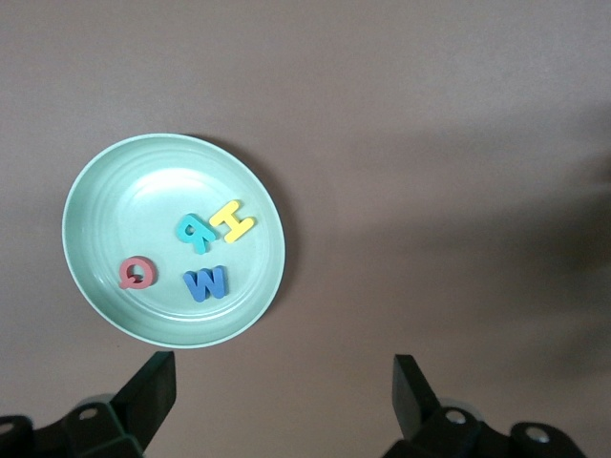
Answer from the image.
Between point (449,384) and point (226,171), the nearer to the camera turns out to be point (226,171).
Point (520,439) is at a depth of 0.094 m.
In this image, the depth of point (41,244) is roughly 0.355 m.
